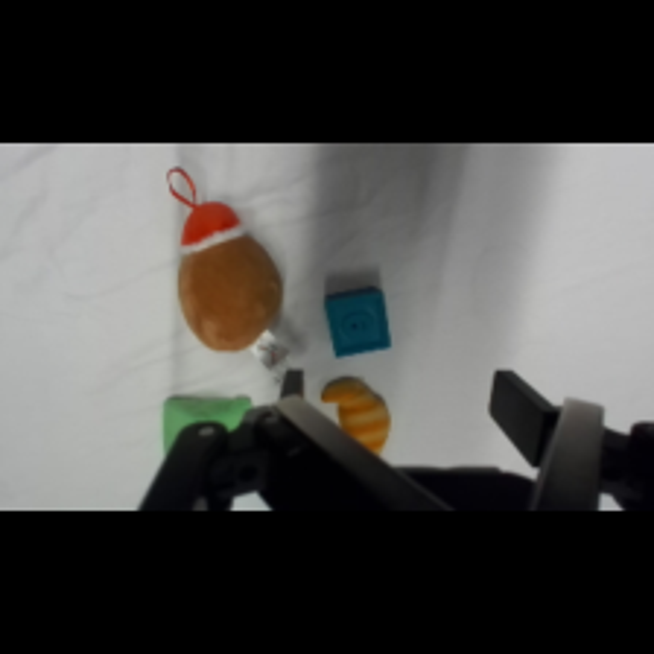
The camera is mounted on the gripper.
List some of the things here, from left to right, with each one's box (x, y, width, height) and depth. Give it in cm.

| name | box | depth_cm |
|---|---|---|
| green block | [164, 397, 87, 56] | 37.8 |
| brown plush toy | [169, 169, 114, 181] | 29.1 |
| orange striped croissant toy | [321, 380, 70, 75] | 38.6 |
| blue cube block | [324, 289, 67, 67] | 33.4 |

